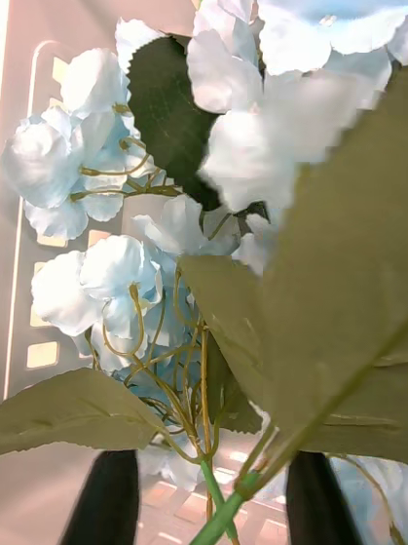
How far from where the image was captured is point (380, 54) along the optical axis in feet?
0.397

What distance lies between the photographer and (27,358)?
23.3 cm

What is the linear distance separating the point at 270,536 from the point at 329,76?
9.24 inches

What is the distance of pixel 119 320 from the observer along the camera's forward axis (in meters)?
0.182

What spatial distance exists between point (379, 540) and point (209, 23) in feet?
0.904

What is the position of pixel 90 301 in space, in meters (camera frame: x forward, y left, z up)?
(0.180, 0.053, -0.014)

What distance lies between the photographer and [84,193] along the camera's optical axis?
0.202 metres

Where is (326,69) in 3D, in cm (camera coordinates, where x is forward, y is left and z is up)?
(12.7, -4.1, 6.8)

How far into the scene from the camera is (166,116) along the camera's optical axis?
0.165 metres

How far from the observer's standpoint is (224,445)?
251 mm

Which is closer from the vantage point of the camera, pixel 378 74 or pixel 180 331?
pixel 378 74

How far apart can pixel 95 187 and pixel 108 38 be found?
0.137 metres

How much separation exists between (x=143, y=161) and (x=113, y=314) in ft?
0.253

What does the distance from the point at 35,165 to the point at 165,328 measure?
0.100 meters

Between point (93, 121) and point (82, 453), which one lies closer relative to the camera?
point (93, 121)

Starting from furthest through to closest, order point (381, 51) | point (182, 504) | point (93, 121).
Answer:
point (182, 504)
point (93, 121)
point (381, 51)

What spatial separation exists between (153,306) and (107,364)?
0.118 feet

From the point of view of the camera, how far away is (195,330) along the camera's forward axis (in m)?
0.190

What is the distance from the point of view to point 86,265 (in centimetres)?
17.5

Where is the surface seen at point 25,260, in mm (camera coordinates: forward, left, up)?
(226, 105, 7)

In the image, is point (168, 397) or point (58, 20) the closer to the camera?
point (168, 397)

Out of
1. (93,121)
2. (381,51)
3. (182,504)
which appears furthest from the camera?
(182,504)

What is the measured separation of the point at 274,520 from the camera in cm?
22.7
